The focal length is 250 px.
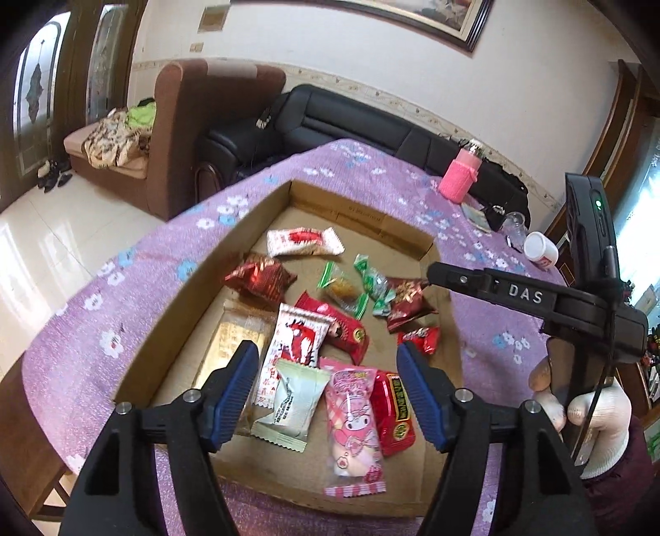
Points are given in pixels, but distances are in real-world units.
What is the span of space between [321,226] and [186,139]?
1167 mm

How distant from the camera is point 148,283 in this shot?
16.6 centimetres

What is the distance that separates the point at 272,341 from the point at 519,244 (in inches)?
29.15

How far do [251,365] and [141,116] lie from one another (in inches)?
86.39

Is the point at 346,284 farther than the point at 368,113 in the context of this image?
No

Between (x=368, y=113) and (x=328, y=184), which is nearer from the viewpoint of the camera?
(x=328, y=184)

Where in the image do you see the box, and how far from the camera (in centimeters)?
(256,215), 23.7 centimeters

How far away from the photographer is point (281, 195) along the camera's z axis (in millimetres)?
286

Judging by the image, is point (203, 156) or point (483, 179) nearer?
point (203, 156)

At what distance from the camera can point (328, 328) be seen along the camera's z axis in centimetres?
18.4

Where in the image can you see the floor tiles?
(49, 243)

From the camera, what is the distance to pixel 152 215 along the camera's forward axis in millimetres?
1252

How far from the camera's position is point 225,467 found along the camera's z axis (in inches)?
4.22

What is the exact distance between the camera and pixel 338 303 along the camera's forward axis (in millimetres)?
223

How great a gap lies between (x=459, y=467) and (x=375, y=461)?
10.5 cm

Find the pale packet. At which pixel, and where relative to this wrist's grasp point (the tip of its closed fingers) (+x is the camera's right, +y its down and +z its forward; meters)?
[288, 402], offset (-0.022, 0.035, -0.001)

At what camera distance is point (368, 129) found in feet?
4.433

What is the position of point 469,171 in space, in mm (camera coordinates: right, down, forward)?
(365, -276, 547)

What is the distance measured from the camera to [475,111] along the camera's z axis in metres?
1.227

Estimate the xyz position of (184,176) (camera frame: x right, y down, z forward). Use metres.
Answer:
(-0.785, -0.552, 1.146)
